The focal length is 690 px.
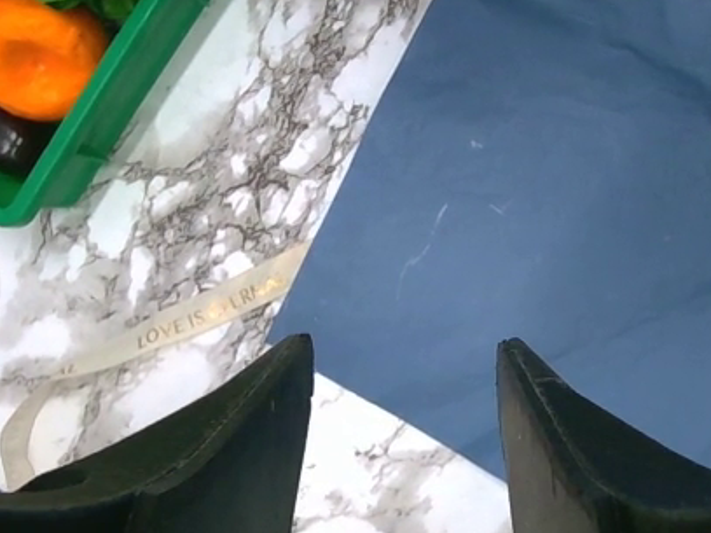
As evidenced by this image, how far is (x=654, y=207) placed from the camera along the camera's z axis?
0.392m

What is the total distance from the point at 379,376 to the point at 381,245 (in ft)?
0.276

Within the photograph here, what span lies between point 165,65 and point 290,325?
19.7 cm

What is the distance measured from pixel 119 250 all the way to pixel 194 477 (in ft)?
1.445

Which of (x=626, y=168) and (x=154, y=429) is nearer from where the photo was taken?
(x=154, y=429)

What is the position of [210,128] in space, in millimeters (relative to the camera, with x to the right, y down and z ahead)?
(-96, -93, 472)

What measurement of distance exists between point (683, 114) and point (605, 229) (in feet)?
0.270

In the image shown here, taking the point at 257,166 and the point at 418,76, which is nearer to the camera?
the point at 418,76

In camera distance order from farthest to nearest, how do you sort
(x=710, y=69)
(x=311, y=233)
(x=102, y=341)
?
(x=102, y=341) → (x=311, y=233) → (x=710, y=69)

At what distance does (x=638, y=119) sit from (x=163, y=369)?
1.154 feet

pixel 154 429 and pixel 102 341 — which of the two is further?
pixel 102 341

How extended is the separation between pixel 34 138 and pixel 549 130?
335 millimetres

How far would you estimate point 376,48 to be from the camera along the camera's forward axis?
439 mm

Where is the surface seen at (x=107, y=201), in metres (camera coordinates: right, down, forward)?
(-0.171, -0.045, 0.495)

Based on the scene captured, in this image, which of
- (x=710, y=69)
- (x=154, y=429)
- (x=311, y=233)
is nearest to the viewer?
(x=154, y=429)

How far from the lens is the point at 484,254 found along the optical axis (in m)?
0.422

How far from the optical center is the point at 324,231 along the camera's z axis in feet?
1.480

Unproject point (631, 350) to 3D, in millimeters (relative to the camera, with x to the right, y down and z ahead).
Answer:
(166, 51, 396)

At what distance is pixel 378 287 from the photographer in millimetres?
441

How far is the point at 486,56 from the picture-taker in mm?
419

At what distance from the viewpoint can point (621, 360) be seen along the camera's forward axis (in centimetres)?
39.8

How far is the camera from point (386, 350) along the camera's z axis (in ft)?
1.445

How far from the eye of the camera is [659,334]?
1.285ft
